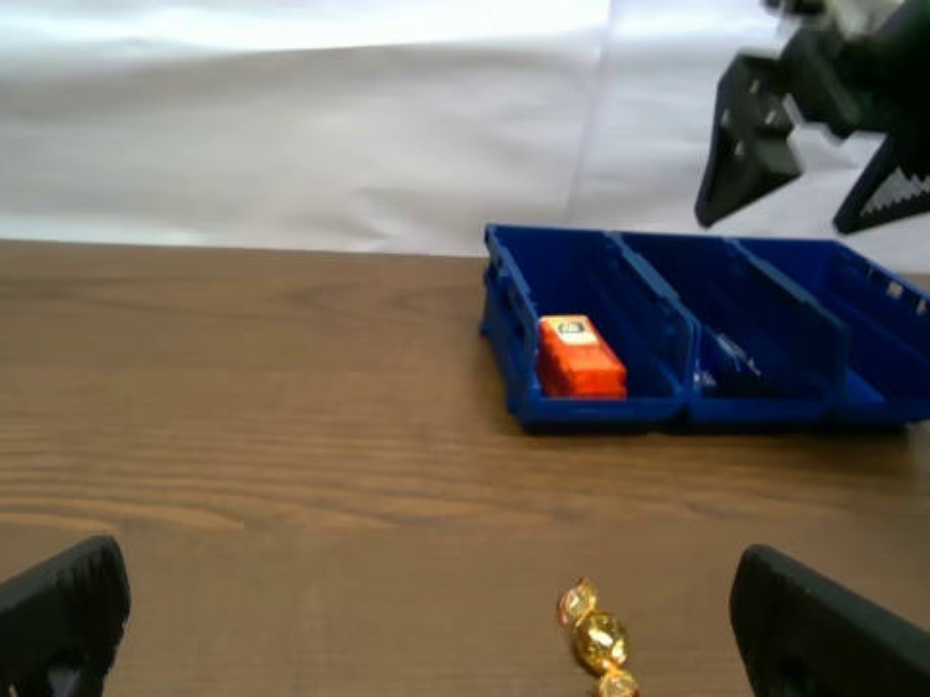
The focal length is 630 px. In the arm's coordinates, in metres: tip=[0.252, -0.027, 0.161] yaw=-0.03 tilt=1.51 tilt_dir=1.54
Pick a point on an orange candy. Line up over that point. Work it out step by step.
Orange candy: pixel (582, 370)
Going straight down, the gripper lands: below the image
Offset right in the image ≈ 0.096 m
Offset up in the image ≈ 0.268 m
Image right, in the arm's axes = (cos(yaw), sin(yaw)) = (cos(-0.03), sin(-0.03)) = (1.000, -0.030)
Image up, in the arm's axes = (-sin(yaw), cos(yaw)) = (0.030, 1.000)
Move = offset right × image right + offset up × image up = 0.096 × (1.000, -0.030) + 0.268 × (0.030, 1.000) = (0.104, 0.265) m
Goal = tip + move = (0.252, -0.027) + (0.104, 0.265) = (0.356, 0.238) m
Distance to move = √(0.104² + 0.265²) = 0.285 m
Lined up already (within 0.02 m)? 0.285 ≥ 0.02, so no
